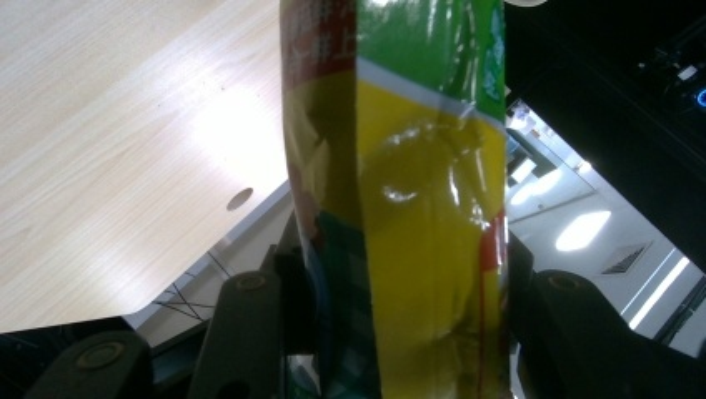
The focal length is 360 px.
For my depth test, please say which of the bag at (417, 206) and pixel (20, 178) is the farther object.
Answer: I'd go with pixel (20, 178).
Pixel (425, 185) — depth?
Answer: Roughly 62 millimeters from the viewpoint.
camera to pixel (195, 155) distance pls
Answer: Around 420 millimeters.
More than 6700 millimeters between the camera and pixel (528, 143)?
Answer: no
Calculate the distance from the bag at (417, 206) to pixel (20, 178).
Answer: Approximately 331 millimeters.
